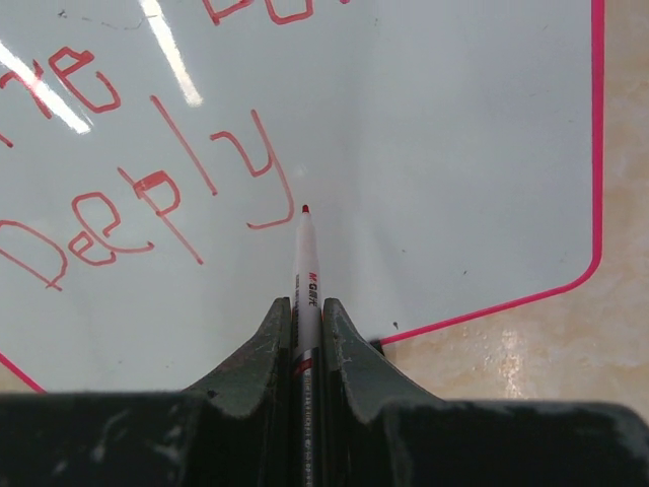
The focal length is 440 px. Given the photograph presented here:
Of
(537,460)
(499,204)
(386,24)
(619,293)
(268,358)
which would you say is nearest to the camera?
(537,460)

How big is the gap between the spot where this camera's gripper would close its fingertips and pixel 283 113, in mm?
116

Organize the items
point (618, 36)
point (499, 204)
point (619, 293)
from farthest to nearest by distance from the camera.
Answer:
1. point (618, 36)
2. point (619, 293)
3. point (499, 204)

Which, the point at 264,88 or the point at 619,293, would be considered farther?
the point at 619,293

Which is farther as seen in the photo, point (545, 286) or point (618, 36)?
point (618, 36)

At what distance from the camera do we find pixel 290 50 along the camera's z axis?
0.205 metres

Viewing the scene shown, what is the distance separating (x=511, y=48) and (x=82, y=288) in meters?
0.283

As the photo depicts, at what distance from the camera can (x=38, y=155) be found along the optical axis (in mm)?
226

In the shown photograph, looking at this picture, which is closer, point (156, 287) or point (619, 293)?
point (156, 287)

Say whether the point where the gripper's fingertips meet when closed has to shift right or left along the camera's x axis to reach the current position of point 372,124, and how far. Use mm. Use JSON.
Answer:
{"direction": "right", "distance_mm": 29}

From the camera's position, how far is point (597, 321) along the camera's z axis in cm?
31.8

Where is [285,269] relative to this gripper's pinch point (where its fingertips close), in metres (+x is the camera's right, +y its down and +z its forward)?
(-0.021, -0.005, 0.132)

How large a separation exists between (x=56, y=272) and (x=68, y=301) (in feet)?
0.080

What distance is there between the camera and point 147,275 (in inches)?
10.84

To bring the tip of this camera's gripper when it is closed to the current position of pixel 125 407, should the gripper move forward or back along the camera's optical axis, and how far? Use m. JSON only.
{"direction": "back", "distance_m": 0.116}

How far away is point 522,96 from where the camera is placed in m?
0.227

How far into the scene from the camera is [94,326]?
0.975 feet

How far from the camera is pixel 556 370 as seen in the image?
0.317m

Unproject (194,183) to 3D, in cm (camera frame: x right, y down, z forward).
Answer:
(-7.2, -3.3, 24.1)

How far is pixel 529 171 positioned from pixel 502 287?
0.090 metres

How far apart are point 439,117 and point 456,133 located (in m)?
0.015

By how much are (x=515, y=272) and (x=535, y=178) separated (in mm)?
73

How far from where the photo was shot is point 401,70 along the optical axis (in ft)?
0.704

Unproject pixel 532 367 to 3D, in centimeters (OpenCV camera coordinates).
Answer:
(15.3, 9.1, 32.0)

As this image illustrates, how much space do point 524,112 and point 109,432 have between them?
0.249 metres

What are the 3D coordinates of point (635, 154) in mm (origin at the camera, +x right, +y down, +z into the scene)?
(238, -68, 333)

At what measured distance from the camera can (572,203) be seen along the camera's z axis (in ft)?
0.886
